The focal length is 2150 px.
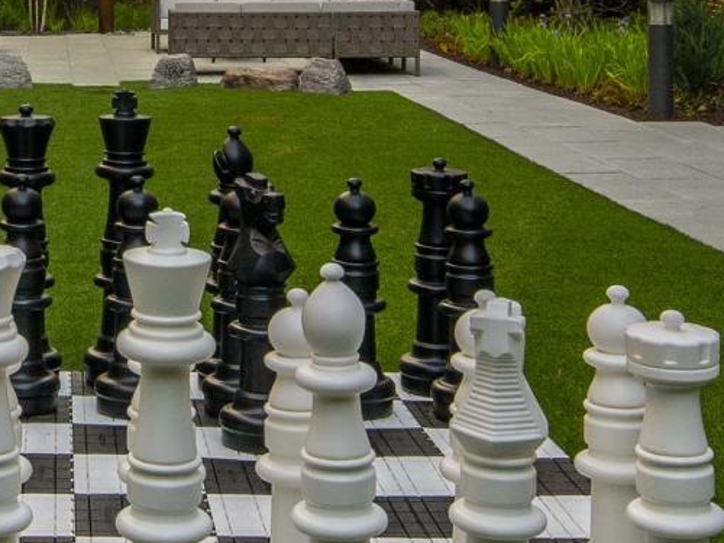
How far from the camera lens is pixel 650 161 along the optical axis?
13.6 metres

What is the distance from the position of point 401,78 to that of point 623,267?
11.8 metres

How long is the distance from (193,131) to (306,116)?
1576 millimetres

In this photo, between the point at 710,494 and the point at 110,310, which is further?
the point at 110,310

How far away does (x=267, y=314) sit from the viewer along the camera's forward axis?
5328 millimetres

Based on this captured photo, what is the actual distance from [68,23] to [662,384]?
26.5 m

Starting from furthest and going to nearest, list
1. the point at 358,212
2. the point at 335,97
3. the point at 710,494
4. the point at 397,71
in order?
1. the point at 397,71
2. the point at 335,97
3. the point at 358,212
4. the point at 710,494

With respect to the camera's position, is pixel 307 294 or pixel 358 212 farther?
pixel 358 212

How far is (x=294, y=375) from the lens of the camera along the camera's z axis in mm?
4269

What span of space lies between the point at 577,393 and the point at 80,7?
2584 cm

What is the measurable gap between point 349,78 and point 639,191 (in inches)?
347

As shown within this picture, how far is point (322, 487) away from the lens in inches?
139

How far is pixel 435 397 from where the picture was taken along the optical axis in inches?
225

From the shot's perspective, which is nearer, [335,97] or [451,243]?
[451,243]

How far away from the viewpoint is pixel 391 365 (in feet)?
22.4

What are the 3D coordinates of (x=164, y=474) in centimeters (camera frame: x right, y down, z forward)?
(-32, 33, 350)

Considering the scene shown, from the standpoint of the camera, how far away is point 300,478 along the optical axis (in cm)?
379

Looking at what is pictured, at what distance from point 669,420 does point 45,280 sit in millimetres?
2617

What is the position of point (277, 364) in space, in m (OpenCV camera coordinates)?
(-0.17, 0.18, 4.31)

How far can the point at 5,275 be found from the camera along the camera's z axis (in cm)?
378

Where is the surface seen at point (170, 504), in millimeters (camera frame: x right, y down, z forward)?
(-310, 380, 3496)

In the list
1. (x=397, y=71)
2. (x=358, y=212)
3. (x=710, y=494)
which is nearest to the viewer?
(x=710, y=494)

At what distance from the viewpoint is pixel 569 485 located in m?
5.22
